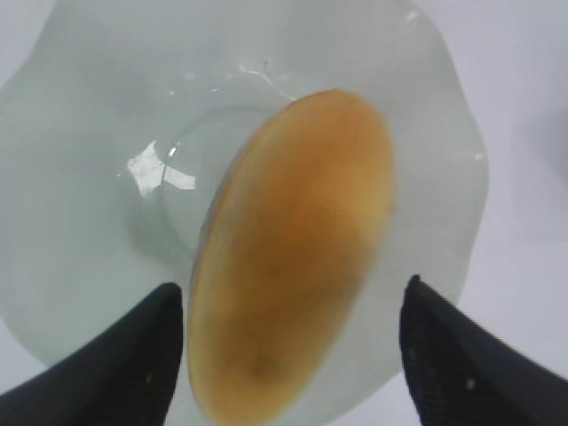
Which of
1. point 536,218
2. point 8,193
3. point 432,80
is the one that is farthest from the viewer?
point 536,218

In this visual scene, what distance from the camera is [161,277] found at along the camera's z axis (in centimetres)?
23.1

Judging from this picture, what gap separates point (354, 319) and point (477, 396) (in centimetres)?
18.3

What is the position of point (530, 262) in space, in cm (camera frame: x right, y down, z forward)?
(15.4, 4.0, 27.7)

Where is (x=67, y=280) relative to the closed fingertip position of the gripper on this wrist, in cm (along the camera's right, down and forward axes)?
(-10.0, 0.5, 7.7)

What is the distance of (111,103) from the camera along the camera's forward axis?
0.679ft

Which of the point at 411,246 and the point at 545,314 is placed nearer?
the point at 411,246

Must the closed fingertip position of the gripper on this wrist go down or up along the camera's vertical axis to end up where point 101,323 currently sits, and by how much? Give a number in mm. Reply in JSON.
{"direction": "down", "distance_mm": 26}

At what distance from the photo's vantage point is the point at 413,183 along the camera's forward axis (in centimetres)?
25.3

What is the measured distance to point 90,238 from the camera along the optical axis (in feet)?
0.674

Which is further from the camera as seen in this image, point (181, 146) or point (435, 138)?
point (435, 138)

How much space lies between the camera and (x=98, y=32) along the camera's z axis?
0.201m

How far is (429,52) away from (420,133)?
4.6 centimetres

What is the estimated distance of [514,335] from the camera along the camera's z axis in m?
0.280

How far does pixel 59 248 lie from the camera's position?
0.647 ft

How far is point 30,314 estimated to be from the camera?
0.195 metres

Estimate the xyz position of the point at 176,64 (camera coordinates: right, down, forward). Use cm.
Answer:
(-5.2, -6.5, 21.1)

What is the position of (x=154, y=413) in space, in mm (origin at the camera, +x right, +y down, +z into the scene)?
(-29, 48, 98)

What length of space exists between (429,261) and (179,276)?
0.146 metres

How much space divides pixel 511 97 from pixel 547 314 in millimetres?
140

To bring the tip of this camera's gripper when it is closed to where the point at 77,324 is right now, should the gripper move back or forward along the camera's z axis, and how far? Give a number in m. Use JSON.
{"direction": "forward", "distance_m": 0.078}

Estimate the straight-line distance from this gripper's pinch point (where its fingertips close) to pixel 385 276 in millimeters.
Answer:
149

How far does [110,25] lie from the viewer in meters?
0.202

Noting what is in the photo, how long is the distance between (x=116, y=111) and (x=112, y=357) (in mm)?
153

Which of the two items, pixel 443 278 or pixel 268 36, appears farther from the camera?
pixel 443 278

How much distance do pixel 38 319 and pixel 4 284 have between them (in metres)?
0.021

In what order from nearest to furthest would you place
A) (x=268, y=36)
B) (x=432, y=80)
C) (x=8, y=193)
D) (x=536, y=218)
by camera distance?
(x=8, y=193), (x=268, y=36), (x=432, y=80), (x=536, y=218)
